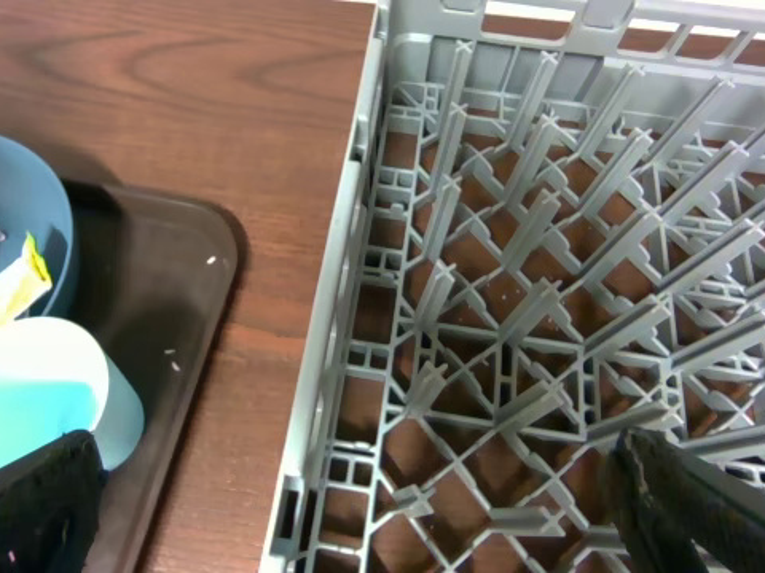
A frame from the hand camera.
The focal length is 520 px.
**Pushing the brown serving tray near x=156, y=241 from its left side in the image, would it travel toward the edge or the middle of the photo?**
the middle

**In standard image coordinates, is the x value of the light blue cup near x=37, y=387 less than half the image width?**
yes

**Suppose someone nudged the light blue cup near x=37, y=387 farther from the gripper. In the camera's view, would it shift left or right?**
left

